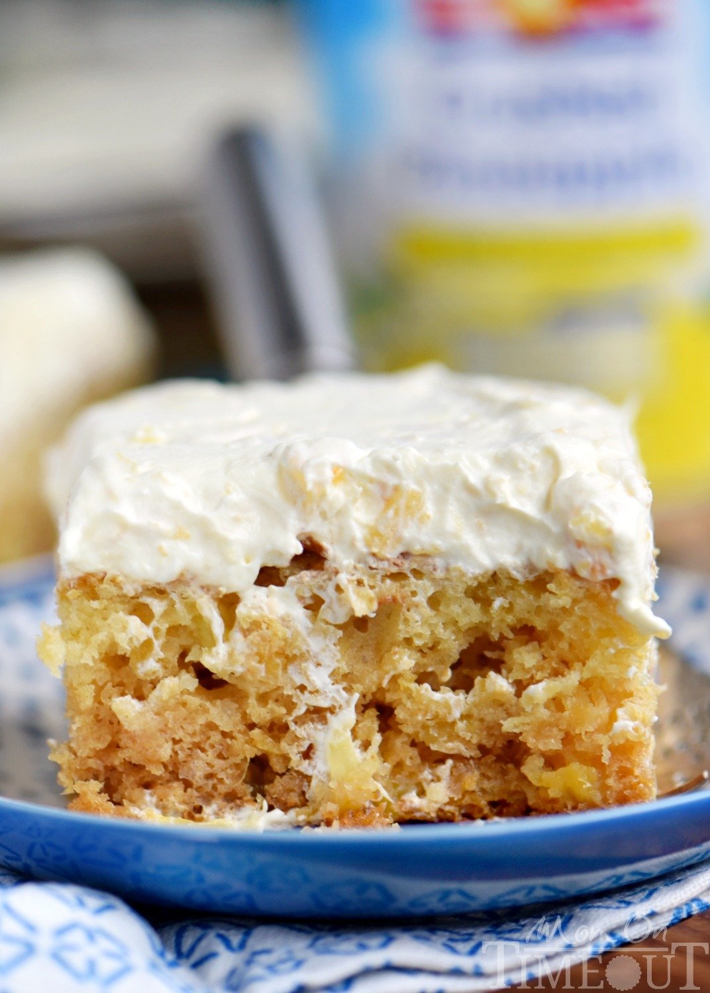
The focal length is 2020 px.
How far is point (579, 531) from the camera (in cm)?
22.9
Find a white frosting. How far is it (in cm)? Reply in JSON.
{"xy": [355, 480], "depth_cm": 23.3}
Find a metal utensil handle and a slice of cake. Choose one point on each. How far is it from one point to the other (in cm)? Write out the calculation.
Metal utensil handle: at (272, 262), depth ≈ 39.6 cm
Slice of cake: at (355, 600), depth ≈ 23.3 cm
Difference in the image plane ≈ 6.0 cm
Depth difference = 39.6 − 23.3 = 16.3 cm
Straight-line distance = √(difference in the image plane² + depth difference²) = √(6.0² + 16.3²) = 17.4 cm
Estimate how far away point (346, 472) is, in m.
0.233
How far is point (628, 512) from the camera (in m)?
0.230
